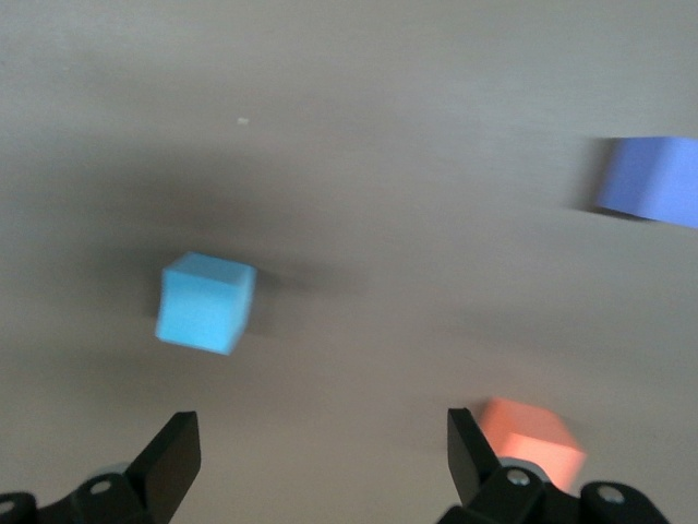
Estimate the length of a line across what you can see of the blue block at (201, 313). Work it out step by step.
True size ≈ 7.9 cm
Opposite edges: (194, 348), (213, 258)
Size in the image = √((213 − 194)² + (348 − 258)²) = 92 px
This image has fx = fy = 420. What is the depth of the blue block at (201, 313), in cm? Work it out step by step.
Distance from the camera = focal length × true size ÷ size in the image = 420 × 7.9 ÷ 92 = 36.1 cm
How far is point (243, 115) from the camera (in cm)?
35.5
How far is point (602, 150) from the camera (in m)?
0.36
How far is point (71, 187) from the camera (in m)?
0.37
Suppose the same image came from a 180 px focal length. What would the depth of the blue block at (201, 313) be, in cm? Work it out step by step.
Distance from the camera = focal length × true size ÷ size in the image = 180 × 7.9 ÷ 92 = 15.5 cm
